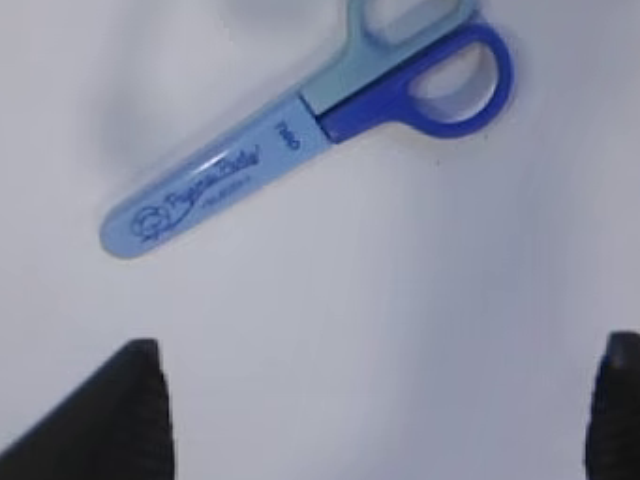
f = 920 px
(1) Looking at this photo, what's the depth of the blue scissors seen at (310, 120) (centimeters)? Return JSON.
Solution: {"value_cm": 24.4}
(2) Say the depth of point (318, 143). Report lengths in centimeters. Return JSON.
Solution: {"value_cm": 24.7}
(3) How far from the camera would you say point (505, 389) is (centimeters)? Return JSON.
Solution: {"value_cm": 28.3}
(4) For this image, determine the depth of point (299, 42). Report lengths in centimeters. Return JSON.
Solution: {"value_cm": 24.5}
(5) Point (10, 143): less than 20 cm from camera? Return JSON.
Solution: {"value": false}
